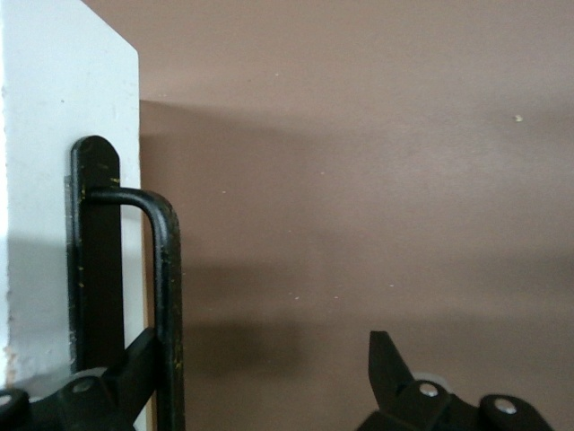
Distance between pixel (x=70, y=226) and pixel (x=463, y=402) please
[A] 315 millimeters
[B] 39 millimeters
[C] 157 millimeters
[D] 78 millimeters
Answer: [C] 157 millimeters
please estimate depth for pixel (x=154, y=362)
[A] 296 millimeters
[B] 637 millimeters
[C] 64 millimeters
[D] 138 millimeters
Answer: [D] 138 millimeters
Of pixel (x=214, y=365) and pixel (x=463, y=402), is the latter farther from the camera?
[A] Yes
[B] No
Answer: [B] No
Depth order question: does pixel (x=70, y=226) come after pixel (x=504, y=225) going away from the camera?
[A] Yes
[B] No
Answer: [B] No
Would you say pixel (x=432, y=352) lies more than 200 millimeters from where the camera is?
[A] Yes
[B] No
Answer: [A] Yes
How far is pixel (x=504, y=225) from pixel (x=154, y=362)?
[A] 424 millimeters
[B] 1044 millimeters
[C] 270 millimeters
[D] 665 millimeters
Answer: [C] 270 millimeters
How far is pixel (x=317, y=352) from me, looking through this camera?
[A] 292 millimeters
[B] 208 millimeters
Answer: [A] 292 millimeters
